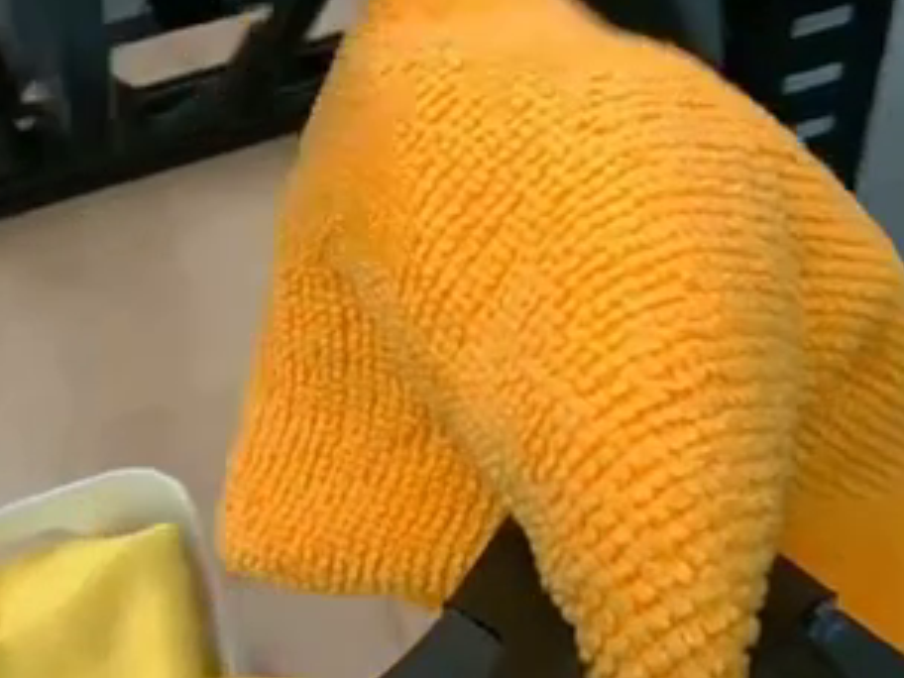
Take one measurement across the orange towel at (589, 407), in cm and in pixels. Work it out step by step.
Physical size: about 7.0 cm
Endpoints: (407, 599), (822, 165)
Size in the image = sqrt((822 - 407)^2 + (599 - 165)^2) = 600 px
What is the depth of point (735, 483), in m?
0.078
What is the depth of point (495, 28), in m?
0.113
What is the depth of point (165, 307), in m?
0.479
